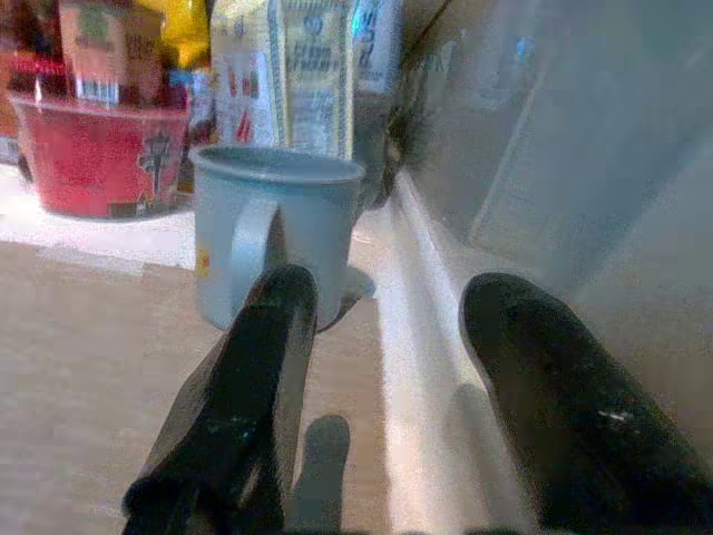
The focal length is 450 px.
pixel (263, 429) camera distance: 6 cm
less depth (pixel (56, 504) vs pixel (350, 329)): pixel (56, 504)
depth reading for pixel (515, 320): 8 cm
pixel (56, 504) to pixel (419, 334) straight line: 14 cm
camera-to-pixel (419, 334) distance: 20 cm
